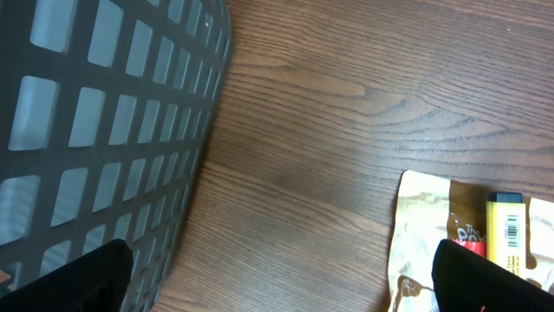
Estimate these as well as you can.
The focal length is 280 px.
Are my finger tips less than 10 centimetres off from the small barcode at pixel x=512, y=221?
no

